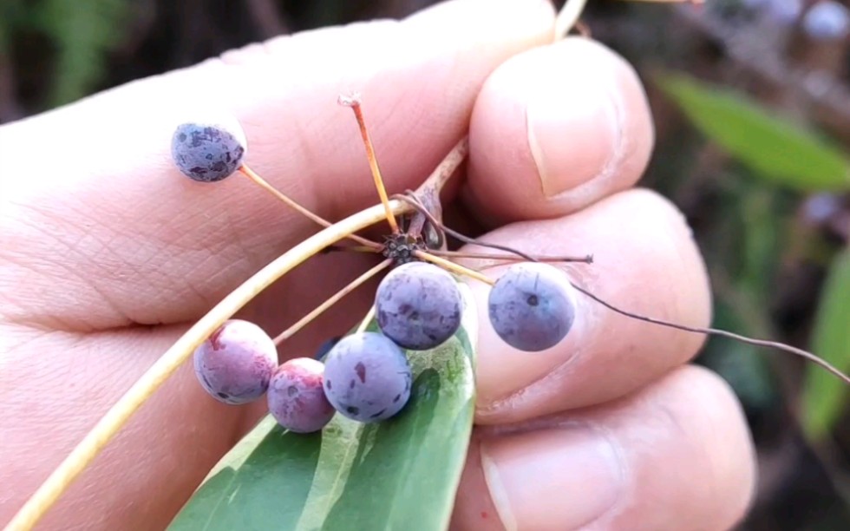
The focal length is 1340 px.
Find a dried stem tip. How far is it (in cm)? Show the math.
Location: (370, 155)
Edge pixels: (351, 95), (396, 233)
Span in the image = √((396 − 351)² + (233 − 95)²) = 145 px
Actual span ≈ 1.4 cm
Distance from the camera = focal length × actual span / span in the image = 1340 × 1.4 / 145 = 12.9 cm
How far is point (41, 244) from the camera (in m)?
0.151
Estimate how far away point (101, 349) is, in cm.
15.8
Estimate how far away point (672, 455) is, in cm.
17.7
